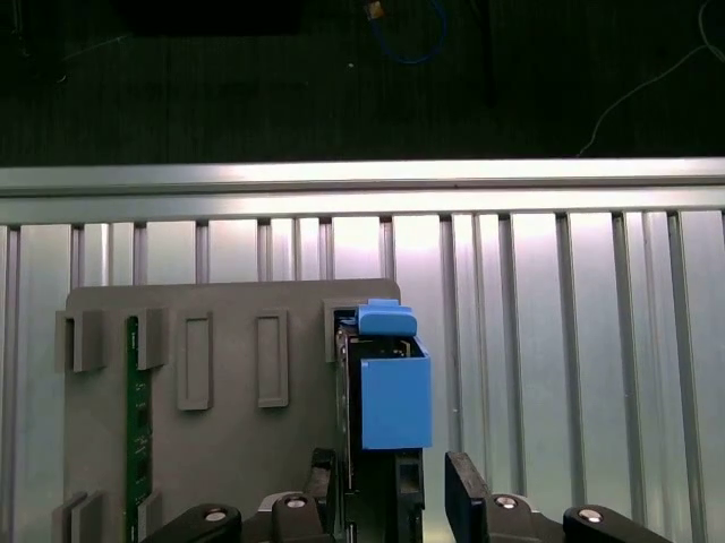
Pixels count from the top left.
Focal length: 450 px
How far into the scene is the spot at column 120, row 34, counting from the camera? Roughly is fine.
Approximately 45 in.
Is the separation between the green memory stick at pixel column 139, row 420 and the camera under 5.4 in? Reply YES or NO.
NO.
Quick one: depth of the spot at column 610, row 359? Roughly is fine.
Approximately 12 in.
